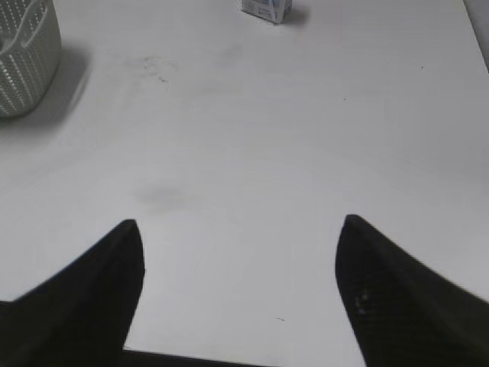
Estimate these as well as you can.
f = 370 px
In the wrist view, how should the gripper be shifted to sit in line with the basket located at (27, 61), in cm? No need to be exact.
left by 20 centimeters, up by 2 centimeters
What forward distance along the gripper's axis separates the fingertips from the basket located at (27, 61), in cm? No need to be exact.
approximately 28 centimeters
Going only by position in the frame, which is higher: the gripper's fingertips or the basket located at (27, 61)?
the basket located at (27, 61)
